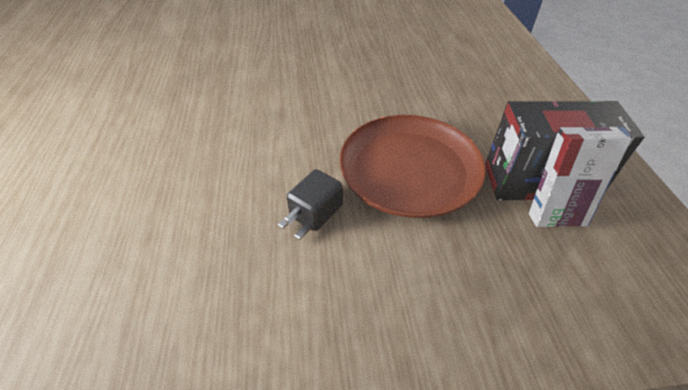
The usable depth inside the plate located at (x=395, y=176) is 0.6 in.
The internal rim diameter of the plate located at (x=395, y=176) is 6.2 in.
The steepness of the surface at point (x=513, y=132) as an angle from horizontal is 90°.
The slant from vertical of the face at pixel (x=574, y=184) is 11°.
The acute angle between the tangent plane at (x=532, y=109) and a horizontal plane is 0°.
